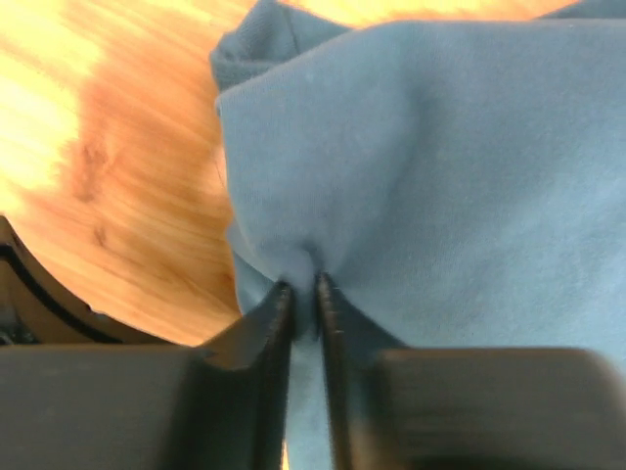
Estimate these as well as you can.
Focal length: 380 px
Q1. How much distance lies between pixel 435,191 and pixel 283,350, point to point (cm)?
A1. 9 cm

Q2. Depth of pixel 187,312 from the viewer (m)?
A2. 0.18 m

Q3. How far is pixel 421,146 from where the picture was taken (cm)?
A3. 15 cm

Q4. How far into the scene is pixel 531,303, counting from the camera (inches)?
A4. 6 in

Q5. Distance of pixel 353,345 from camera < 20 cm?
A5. yes

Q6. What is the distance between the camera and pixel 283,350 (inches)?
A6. 4 in

